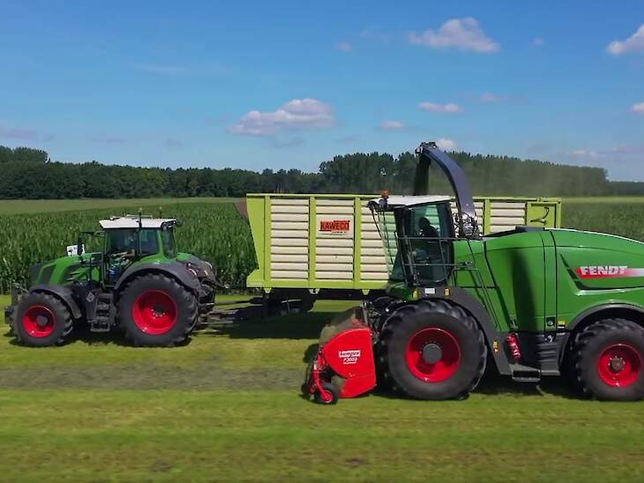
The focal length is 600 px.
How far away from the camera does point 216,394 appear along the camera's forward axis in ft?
23.1

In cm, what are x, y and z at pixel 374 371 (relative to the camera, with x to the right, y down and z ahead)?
(59, 147, 678)

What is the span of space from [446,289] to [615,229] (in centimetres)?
676

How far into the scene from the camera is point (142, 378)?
7.88 metres

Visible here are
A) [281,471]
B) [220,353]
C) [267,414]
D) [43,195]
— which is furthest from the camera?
[43,195]

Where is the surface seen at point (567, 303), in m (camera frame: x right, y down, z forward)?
(2.74, 0.69, 6.62)

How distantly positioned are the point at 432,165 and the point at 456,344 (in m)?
2.35

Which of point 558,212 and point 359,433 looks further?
point 558,212

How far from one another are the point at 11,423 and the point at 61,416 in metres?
0.44

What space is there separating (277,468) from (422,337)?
2365mm

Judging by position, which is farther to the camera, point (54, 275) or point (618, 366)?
point (54, 275)

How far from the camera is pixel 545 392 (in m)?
6.92

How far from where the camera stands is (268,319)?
1112 centimetres

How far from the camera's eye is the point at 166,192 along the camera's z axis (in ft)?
228

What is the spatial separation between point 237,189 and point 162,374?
562cm

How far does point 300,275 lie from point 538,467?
5584 mm

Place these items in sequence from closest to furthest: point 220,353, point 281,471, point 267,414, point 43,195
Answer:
point 281,471
point 267,414
point 220,353
point 43,195

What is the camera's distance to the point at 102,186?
2731 inches

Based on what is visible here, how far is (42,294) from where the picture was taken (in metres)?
9.84

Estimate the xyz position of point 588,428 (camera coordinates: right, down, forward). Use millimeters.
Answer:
(2570, 1812, 5718)

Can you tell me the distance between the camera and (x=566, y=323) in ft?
21.8

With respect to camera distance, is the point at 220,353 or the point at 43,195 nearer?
the point at 220,353

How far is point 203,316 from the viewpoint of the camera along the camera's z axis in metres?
10.3
